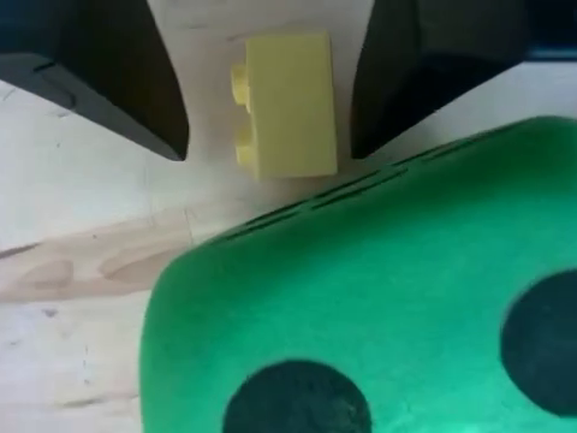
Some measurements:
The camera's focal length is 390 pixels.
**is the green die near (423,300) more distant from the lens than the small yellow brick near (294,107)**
no

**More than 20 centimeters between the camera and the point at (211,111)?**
no

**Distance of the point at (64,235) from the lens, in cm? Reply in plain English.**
12.8 centimeters, roughly.

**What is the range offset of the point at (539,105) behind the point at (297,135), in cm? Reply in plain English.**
Around 2.4 centimeters deeper.

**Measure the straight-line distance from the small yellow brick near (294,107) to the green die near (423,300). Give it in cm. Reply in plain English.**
Looks like 5.9 centimeters.

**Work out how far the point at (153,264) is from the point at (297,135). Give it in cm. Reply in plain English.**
~6.8 centimeters

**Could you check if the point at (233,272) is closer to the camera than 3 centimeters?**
no

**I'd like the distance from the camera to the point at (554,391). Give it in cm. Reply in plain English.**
The camera is 4.2 centimeters from the point at (554,391).

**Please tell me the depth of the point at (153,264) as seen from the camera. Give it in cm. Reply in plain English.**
Maybe 12.6 centimeters.

